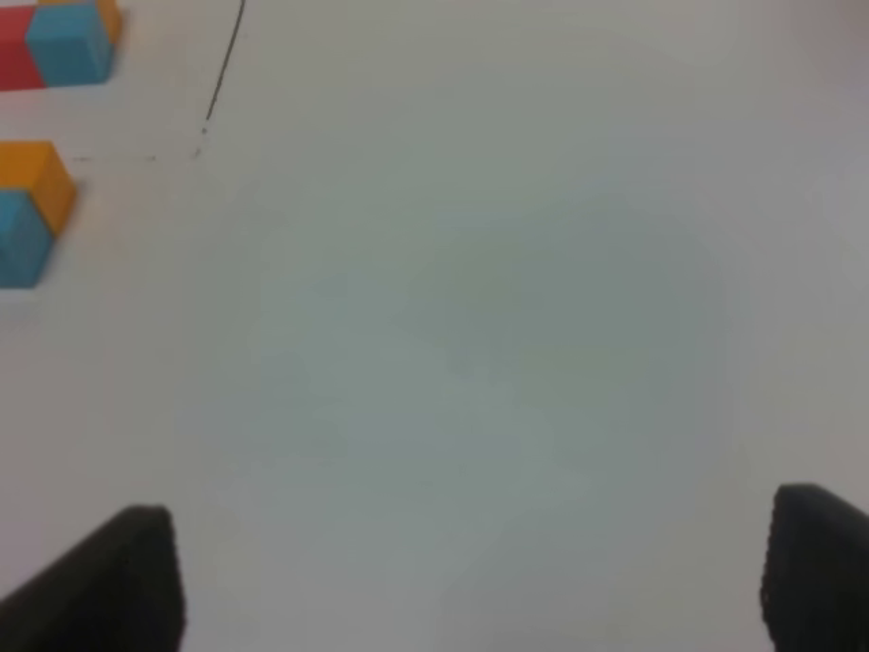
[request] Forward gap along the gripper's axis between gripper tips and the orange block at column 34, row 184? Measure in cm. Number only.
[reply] 30.2
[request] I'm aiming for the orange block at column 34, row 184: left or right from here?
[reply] left
